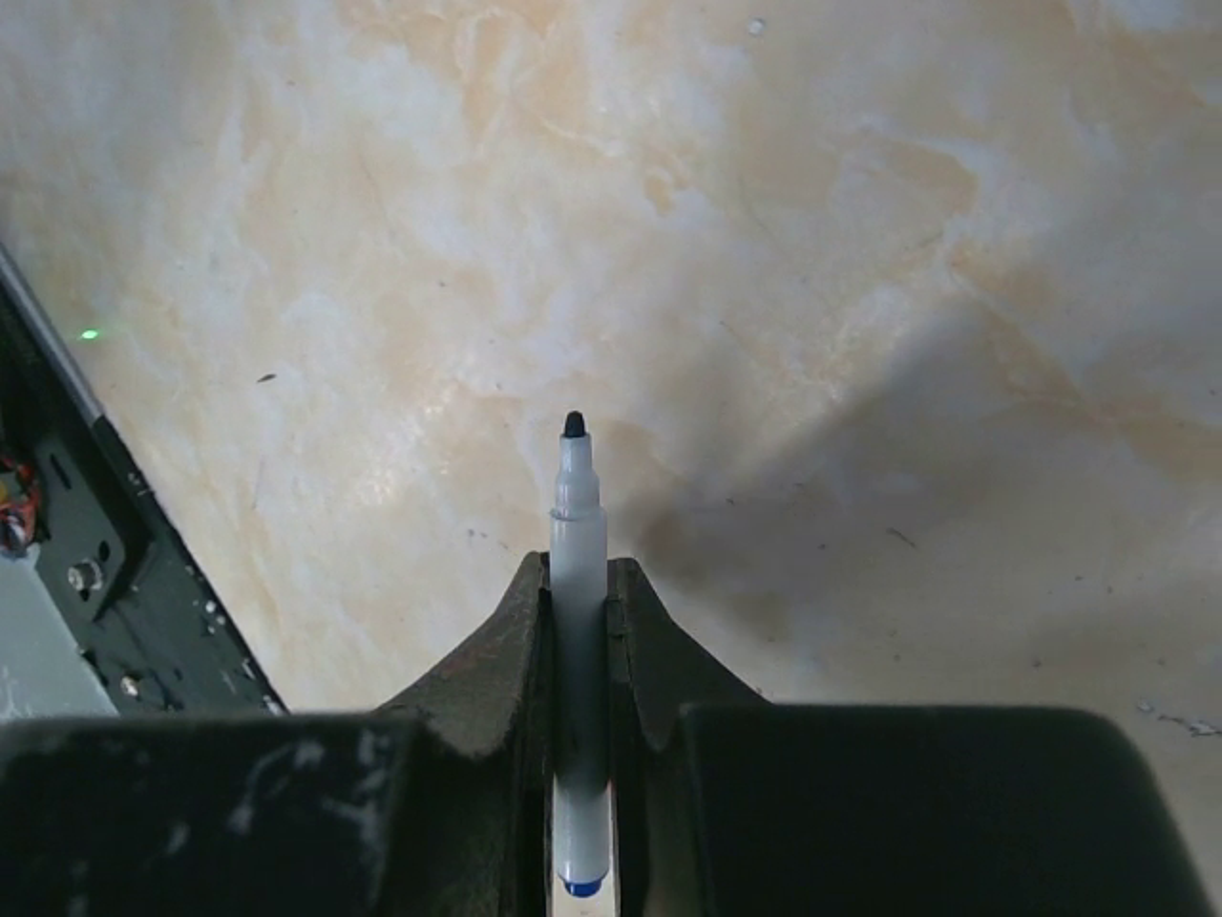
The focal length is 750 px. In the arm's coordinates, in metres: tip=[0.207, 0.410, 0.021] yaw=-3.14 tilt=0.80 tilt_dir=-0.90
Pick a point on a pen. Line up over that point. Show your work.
Pen: at (577, 516)
Spot straight below the gripper: (617, 550)
Gap right in the picture ≈ 0.015 m (measured in the arm's xy plane; from this camera angle, the point appears left of the landing spot)
Gap up in the picture ≈ 0.022 m
Picture right, in the arm's axes = (cos(yaw), sin(yaw)) = (cos(-3.14), sin(-3.14)) = (-1.000, -0.002)
Picture up, in the arm's axes = (-sin(yaw), cos(yaw)) = (0.002, -1.000)
Move = gap right · picture right + gap up · picture up = 0.015 · (-1.000, -0.002) + 0.022 · (0.002, -1.000) = (-0.015, -0.022) m
Goal = tip + move = (0.207, 0.410) + (-0.015, -0.022) = (0.192, 0.388) m
Length of the move = √((-0.015)² + (-0.022)²) = 0.027 m
Lined up to begin with (within 0.02 m)? 0.027 ≥ 0.02, so no
